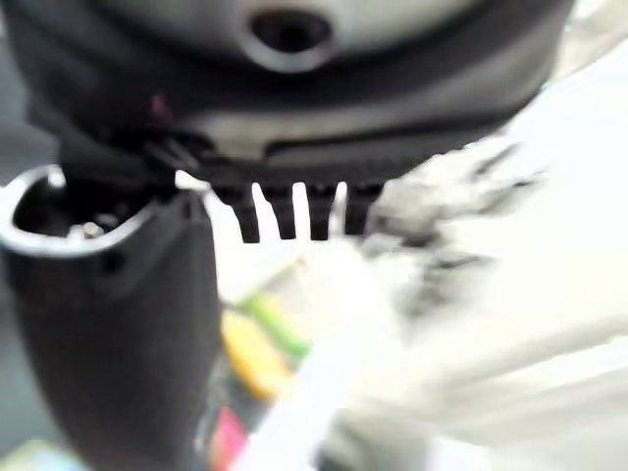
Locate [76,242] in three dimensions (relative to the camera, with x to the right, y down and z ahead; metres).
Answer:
(-0.075, -0.001, 0.094)

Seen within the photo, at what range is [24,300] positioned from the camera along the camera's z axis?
0.103m

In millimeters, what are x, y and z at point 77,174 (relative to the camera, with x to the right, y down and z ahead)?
(-59, -18, 74)

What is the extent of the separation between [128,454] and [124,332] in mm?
71

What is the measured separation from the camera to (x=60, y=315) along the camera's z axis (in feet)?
0.348

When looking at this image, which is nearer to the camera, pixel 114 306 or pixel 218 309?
pixel 114 306

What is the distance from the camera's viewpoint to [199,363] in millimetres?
156

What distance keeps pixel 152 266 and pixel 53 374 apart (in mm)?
58

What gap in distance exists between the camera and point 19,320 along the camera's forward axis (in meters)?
0.109

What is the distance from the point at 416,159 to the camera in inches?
2.63

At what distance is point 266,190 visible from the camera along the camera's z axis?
0.318ft

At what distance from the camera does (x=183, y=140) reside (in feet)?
0.187

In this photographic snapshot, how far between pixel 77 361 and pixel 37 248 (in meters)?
0.050

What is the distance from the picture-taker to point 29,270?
0.094 meters

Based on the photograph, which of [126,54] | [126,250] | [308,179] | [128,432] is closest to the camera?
[126,54]

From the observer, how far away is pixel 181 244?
12.1 centimetres

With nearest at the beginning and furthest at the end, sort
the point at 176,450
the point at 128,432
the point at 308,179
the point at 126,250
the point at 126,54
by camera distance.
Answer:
the point at 126,54
the point at 308,179
the point at 126,250
the point at 128,432
the point at 176,450

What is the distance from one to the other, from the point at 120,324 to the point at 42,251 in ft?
0.123

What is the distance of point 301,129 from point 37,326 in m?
0.122

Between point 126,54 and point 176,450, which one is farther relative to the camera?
point 176,450

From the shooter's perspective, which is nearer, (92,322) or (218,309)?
(92,322)

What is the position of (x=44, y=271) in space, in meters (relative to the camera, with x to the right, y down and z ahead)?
(-0.086, 0.008, 0.094)
